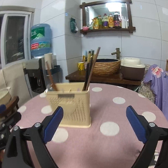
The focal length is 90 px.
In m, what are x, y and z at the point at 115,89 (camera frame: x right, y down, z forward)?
(0.216, 0.037, 0.566)

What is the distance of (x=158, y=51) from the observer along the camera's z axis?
77.9 cm

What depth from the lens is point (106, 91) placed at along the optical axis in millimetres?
556

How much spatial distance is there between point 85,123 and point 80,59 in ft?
3.586

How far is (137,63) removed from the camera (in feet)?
1.974

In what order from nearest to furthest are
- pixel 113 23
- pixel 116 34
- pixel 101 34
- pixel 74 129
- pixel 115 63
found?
pixel 74 129 < pixel 115 63 < pixel 113 23 < pixel 116 34 < pixel 101 34

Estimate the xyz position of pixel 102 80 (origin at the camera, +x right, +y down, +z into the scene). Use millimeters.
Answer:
(176, -31, 799)

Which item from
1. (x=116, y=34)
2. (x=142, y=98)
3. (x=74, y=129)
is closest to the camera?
(x=74, y=129)

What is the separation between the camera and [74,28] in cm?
91.5

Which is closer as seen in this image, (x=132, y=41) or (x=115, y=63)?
(x=115, y=63)

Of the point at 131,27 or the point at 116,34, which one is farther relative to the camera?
the point at 116,34

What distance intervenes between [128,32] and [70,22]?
30.20 inches

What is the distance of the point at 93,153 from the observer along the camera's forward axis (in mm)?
192

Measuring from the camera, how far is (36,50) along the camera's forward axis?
2.688ft

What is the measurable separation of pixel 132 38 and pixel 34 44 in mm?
1224

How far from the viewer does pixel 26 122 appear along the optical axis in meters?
0.321

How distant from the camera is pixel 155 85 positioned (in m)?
0.544

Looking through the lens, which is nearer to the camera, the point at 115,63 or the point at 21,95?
the point at 115,63

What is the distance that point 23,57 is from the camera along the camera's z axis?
923mm

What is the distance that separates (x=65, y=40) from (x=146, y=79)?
36.57 inches

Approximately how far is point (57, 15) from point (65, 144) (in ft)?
4.051

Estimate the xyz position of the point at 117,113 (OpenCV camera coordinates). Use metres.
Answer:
(0.145, 0.131, 0.350)

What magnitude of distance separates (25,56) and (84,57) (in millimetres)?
860
